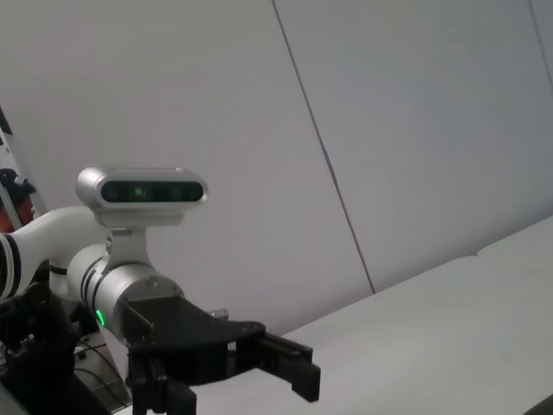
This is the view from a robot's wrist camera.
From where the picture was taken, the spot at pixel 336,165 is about 866 millimeters away.
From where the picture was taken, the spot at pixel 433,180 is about 905 millimeters away.
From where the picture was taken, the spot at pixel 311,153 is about 853 millimeters away.
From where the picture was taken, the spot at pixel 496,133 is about 919 millimeters away.
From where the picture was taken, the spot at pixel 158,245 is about 818 millimeters away.
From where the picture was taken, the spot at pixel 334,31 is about 838 millimeters away.
